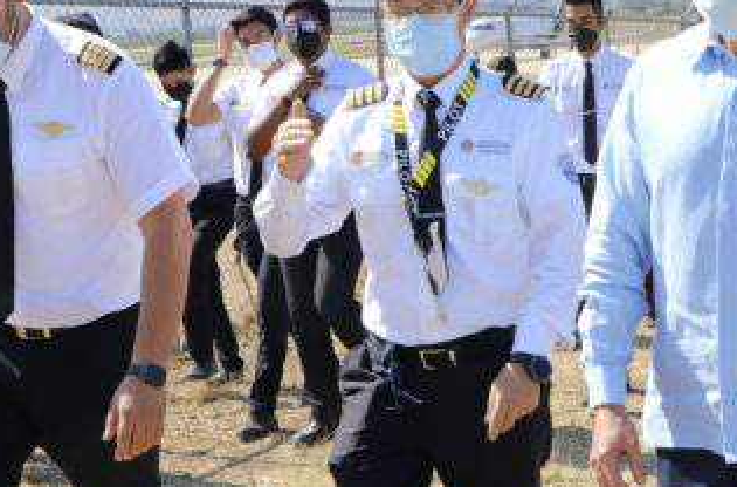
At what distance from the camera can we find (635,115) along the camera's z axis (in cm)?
292

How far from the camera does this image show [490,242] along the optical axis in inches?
131

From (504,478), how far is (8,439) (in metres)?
1.27

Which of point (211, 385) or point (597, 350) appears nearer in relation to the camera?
point (597, 350)

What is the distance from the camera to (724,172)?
8.78 feet

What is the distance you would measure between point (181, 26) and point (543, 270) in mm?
7073

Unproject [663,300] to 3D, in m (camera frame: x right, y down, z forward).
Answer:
(0.63, 0.12, 2.84)

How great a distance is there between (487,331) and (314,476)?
349 cm

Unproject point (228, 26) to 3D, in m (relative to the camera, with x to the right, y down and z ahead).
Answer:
(-0.79, -1.20, 7.56)

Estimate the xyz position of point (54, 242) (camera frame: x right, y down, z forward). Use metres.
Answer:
(-0.79, 0.00, 3.37)

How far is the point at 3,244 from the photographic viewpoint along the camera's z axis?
10.9ft

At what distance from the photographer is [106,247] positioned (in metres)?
3.43

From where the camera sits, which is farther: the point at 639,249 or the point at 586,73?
the point at 586,73

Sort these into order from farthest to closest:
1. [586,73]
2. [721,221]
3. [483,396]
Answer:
[586,73]
[483,396]
[721,221]

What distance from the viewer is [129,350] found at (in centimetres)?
349

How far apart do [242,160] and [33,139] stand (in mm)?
4366

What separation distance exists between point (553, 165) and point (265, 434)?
4.35 m

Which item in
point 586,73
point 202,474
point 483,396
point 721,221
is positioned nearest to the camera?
point 721,221

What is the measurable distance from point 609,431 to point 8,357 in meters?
1.53

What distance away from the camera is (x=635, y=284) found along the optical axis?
293 cm

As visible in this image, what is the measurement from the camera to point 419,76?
354cm

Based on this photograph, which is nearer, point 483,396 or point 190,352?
point 483,396

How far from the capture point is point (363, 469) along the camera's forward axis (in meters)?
3.33
